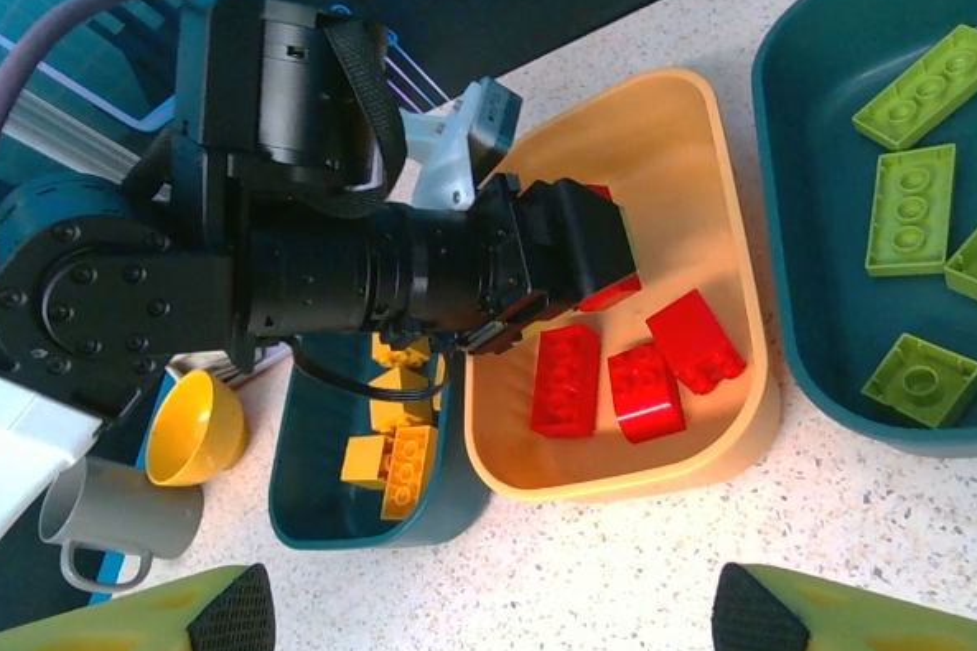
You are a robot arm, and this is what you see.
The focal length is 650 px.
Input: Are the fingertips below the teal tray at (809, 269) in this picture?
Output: yes
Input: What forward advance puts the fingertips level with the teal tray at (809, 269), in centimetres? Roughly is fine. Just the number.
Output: 22
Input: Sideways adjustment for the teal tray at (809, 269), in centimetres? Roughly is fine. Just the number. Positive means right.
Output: 15
